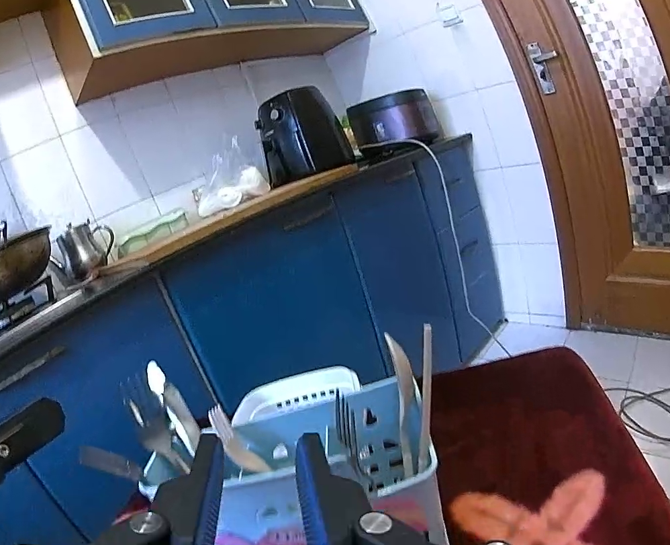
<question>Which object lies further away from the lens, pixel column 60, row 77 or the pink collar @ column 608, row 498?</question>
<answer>I'd need a view that shows the pink collar, and this one doesn't.</answer>
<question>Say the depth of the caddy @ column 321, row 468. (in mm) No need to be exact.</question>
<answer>Roughly 97 mm from the viewpoint.</answer>
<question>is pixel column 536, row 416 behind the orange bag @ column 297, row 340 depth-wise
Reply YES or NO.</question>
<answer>This photo doesn't show any orange bag.</answer>
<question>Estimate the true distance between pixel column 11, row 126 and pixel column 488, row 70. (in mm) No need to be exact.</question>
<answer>Roughly 1546 mm.</answer>
